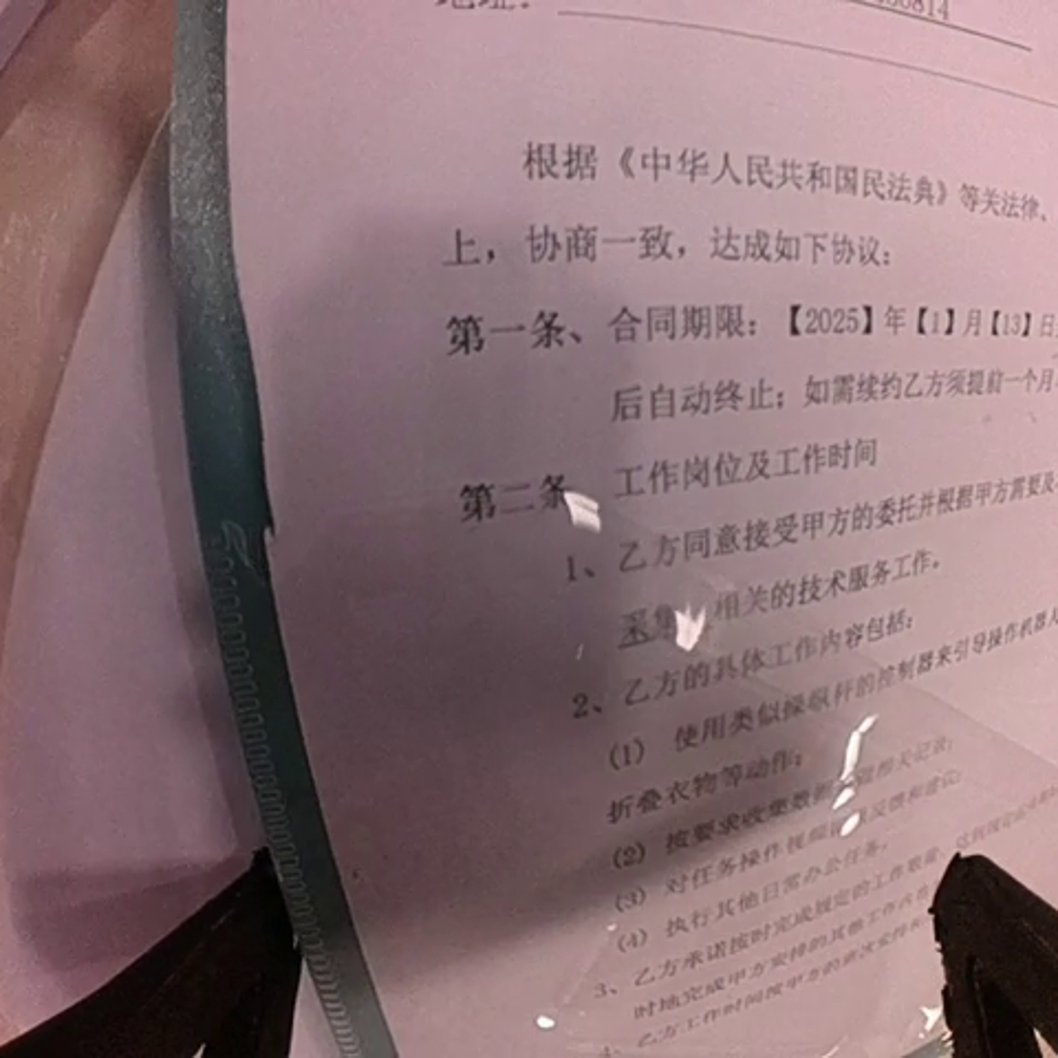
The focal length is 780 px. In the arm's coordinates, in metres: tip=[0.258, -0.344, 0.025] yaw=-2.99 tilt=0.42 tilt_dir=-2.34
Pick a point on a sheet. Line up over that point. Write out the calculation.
Sheet: pixel (781, 395)
Where the gripper would land: (573, 845)
Error right in the picture ≈ 0.031 m
Error up in the picture ≈ 0.065 m
Picture right, in the arm's axes = (cos(yaw), sin(yaw)) = (cos(-2.99), sin(-2.99)) = (-0.989, -0.151)
Picture up, in the arm's axes = (-sin(yaw), cos(yaw)) = (0.151, -0.989)
Move = error right · picture right + error up · picture up = 0.031 · (-0.989, -0.151) + 0.065 · (0.151, -0.989) = (-0.021, -0.069) m
New position = tip + move = (0.258, -0.344) + (-0.021, -0.069) = (0.237, -0.413) m
Length of the move = √((-0.021)² + (-0.069)²) = 0.072 m
Lined up already (within 0.02 m)? 0.072 ≥ 0.02, so no
